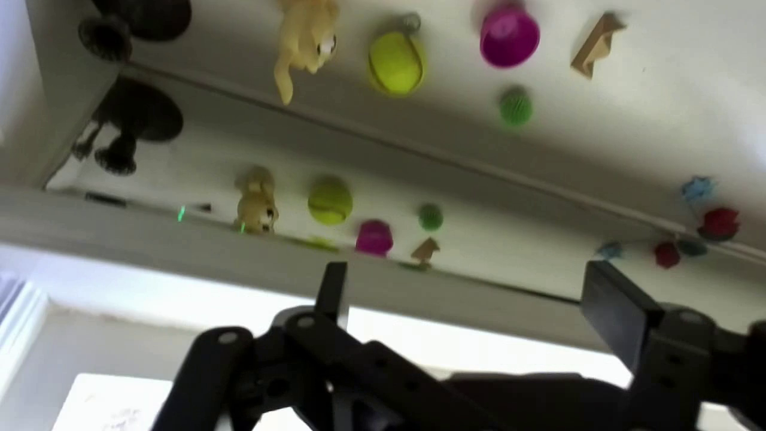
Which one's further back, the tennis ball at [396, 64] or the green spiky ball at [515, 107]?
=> The green spiky ball.
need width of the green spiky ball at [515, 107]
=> 4.0 cm.
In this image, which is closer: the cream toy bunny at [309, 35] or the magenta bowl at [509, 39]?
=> The cream toy bunny.
